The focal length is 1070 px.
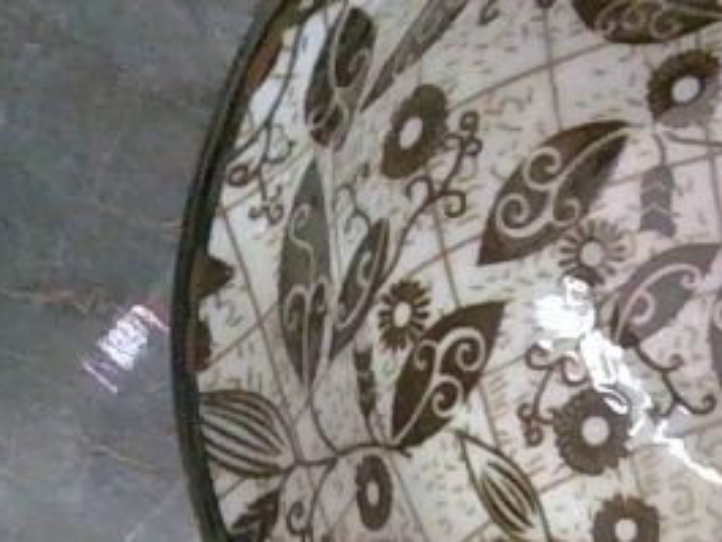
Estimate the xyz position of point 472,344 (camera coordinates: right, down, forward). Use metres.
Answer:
(0.013, 0.009, 0.124)

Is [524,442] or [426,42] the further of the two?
[524,442]

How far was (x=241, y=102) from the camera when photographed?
0.08 metres

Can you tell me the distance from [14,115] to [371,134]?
5.7 centimetres

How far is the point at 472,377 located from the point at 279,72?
5.6 centimetres

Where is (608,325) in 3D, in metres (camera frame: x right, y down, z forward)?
(0.030, 0.007, 0.129)

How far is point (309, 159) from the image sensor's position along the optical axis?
0.09 metres

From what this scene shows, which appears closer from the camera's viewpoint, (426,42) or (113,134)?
(426,42)

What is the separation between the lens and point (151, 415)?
150mm

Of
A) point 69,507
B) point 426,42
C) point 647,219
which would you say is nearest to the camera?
point 426,42

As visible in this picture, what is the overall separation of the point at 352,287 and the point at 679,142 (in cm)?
4.3

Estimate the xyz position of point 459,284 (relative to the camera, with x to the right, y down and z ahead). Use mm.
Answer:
(11, 2, 121)

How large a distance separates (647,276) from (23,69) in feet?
0.26

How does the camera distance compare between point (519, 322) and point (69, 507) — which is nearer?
point (519, 322)

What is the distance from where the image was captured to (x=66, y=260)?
0.14 m

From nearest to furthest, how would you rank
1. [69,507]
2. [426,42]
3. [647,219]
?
[426,42], [647,219], [69,507]

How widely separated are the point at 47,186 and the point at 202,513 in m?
0.07

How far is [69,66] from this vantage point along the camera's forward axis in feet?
0.44

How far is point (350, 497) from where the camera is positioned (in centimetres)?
10.5

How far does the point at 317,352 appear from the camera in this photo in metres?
0.10

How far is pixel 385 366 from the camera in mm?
115

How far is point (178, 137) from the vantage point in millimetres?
137

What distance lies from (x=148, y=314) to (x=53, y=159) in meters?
0.02
